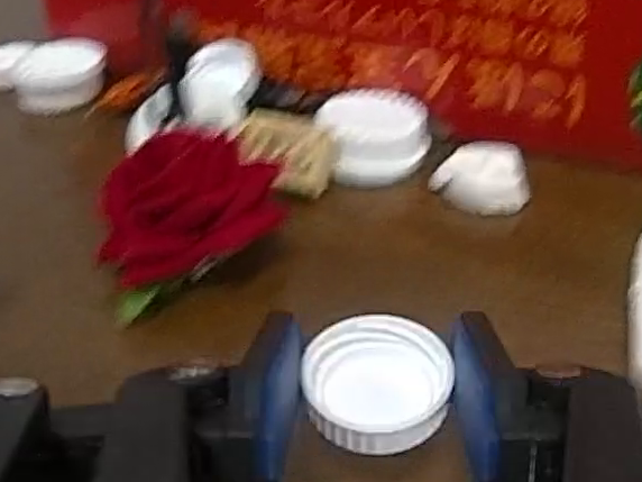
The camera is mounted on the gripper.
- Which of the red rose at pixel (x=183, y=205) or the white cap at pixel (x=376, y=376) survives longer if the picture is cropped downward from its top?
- The white cap
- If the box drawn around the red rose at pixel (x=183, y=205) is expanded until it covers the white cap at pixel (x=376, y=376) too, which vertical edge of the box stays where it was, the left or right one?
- Left
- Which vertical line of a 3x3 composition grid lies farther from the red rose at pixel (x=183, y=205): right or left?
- Right
